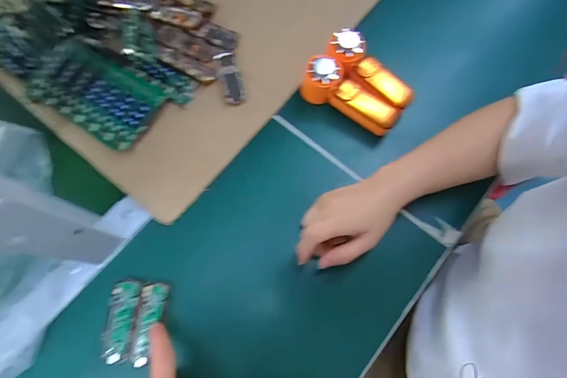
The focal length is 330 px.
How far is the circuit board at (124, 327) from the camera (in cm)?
35.8
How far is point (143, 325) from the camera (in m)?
0.354
